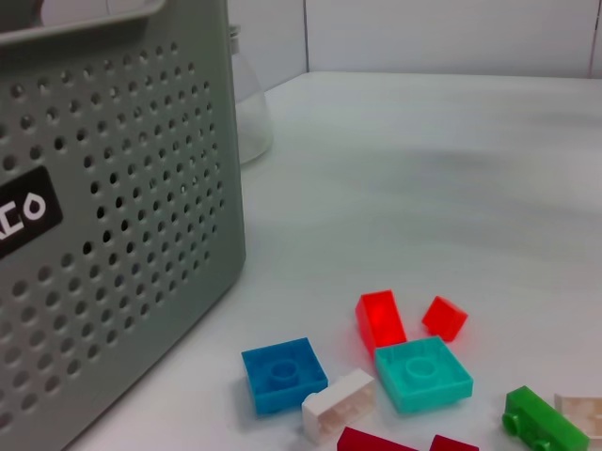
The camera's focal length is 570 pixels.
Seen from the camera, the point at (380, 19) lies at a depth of 0.819 m.
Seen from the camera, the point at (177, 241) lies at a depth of 0.267 m.
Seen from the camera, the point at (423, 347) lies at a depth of 0.261 m.
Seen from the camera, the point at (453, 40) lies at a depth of 0.795 m.
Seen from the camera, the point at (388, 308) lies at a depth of 0.278 m.
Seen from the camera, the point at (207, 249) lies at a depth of 0.294 m.
